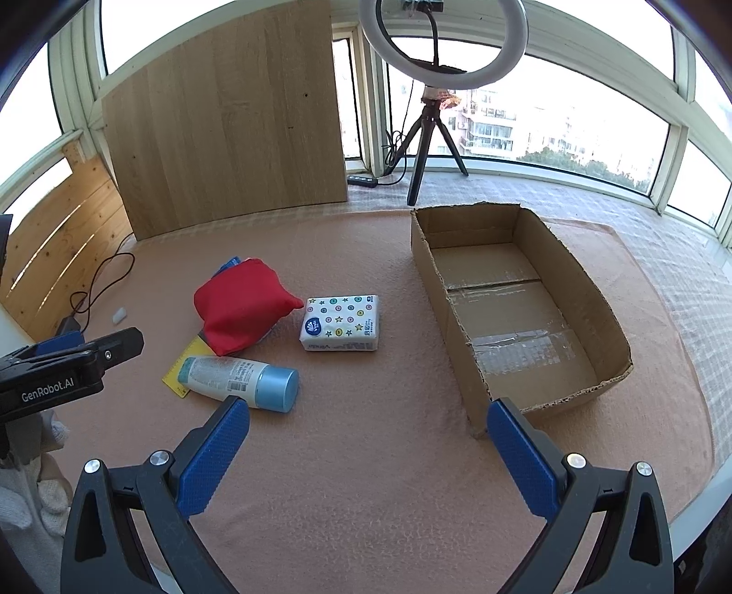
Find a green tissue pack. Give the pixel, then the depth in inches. I can't find the green tissue pack in this picture.
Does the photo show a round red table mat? no
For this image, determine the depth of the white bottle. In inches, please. About 9.6 inches from the camera.
